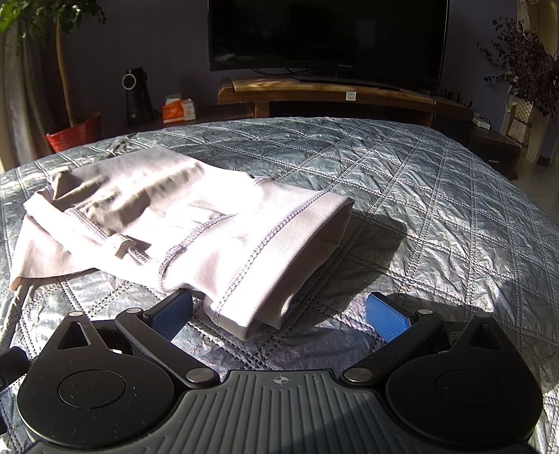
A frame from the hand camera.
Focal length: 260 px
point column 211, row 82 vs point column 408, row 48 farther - Point column 211, row 82
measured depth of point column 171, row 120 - 90.5 centimeters
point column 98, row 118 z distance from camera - 79.4 centimeters
